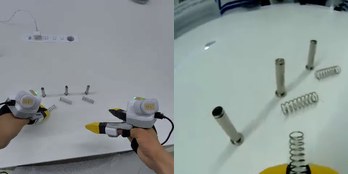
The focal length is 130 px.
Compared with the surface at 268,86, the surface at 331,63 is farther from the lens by 3.2 centimetres.
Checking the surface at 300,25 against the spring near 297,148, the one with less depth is the spring near 297,148.
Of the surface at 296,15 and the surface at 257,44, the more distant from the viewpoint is the surface at 296,15.
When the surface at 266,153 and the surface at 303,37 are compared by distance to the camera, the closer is the surface at 266,153.
